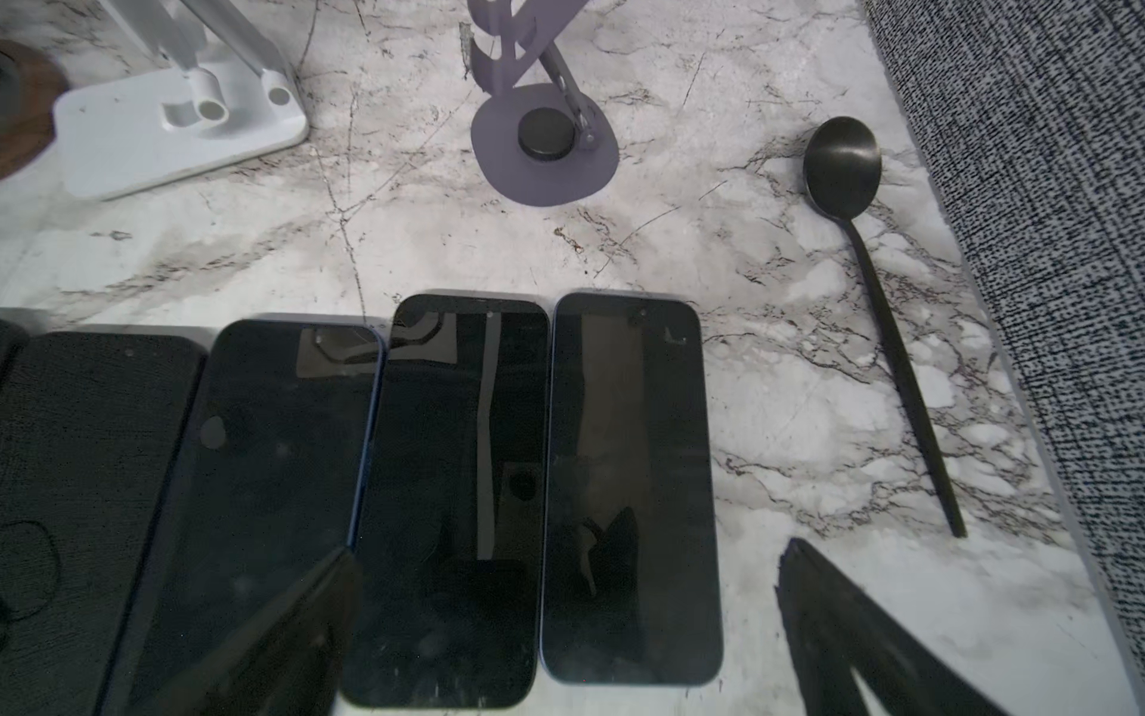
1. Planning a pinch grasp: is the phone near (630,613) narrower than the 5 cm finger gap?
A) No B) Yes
A
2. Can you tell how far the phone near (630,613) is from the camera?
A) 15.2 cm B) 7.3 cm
A
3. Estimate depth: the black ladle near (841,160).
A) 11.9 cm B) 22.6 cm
B
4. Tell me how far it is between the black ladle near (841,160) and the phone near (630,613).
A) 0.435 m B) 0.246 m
B
